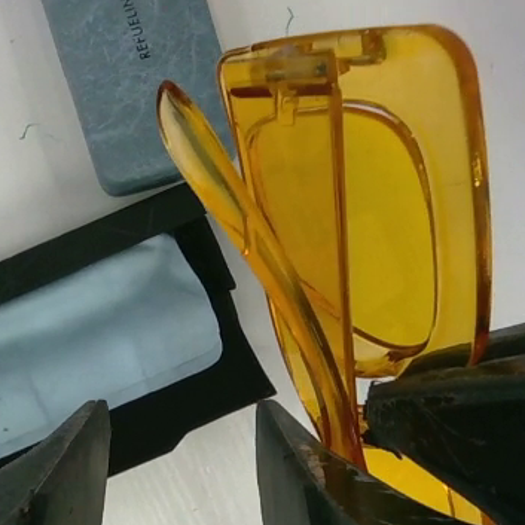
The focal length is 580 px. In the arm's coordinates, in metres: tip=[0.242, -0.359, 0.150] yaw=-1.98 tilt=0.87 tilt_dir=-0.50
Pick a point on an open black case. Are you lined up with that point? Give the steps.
Open black case: pixel (195, 406)
Spot straight below the gripper: (155, 374)
Offset right in the image ≈ 0.018 m
Offset up in the image ≈ -0.014 m
Image right, in the arm's axes = (cos(yaw), sin(yaw)) = (cos(-1.98), sin(-1.98)) = (-0.398, -0.917)
Image up, in the arm's axes = (-sin(yaw), cos(yaw)) = (0.917, -0.398)
Move = offset right × image right + offset up × image up = 0.018 × (-0.398, -0.917) + (-0.014) × (0.917, -0.398) = (-0.020, -0.011) m
New position = tip + move = (0.242, -0.359) + (-0.020, -0.011) = (0.222, -0.370) m
Distance to move = √((-0.020)² + (-0.011)²) = 0.023 m
Lined up (within 0.02 m)? 0.023 ≥ 0.02, so no
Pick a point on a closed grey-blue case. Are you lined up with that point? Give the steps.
Closed grey-blue case: pixel (128, 72)
Spot straight below the gripper: (155, 374)
Offset right in the image ≈ -0.012 m
Offset up in the image ≈ 0.128 m
Image right, in the arm's axes = (cos(yaw), sin(yaw)) = (cos(-1.98), sin(-1.98)) = (-0.398, -0.917)
Image up, in the arm's axes = (-sin(yaw), cos(yaw)) = (0.917, -0.398)
Move = offset right × image right + offset up × image up = -0.012 × (-0.398, -0.917) + 0.128 × (0.917, -0.398) = (0.122, -0.040) m
New position = tip + move = (0.242, -0.359) + (0.122, -0.040) = (0.364, -0.399) m
Distance to move = √(0.122² + (-0.040)²) = 0.128 m
Lined up (within 0.02 m)? 0.128 ≥ 0.02, so no
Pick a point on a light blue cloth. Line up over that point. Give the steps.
Light blue cloth: pixel (61, 348)
Spot straight below the gripper: (155, 374)
Offset right in the image ≈ -0.043 m
Offset up in the image ≈ 0.012 m
Image right, in the arm's axes = (cos(yaw), sin(yaw)) = (cos(-1.98), sin(-1.98)) = (-0.398, -0.917)
Image up, in the arm's axes = (-sin(yaw), cos(yaw)) = (0.917, -0.398)
Move = offset right × image right + offset up × image up = -0.043 × (-0.398, -0.917) + 0.012 × (0.917, -0.398) = (0.028, 0.035) m
New position = tip + move = (0.242, -0.359) + (0.028, 0.035) = (0.270, -0.324) m
Distance to move = √(0.028² + 0.035²) = 0.045 m
Lined up to begin with (within 0.02 m)? 0.045 ≥ 0.02, so no
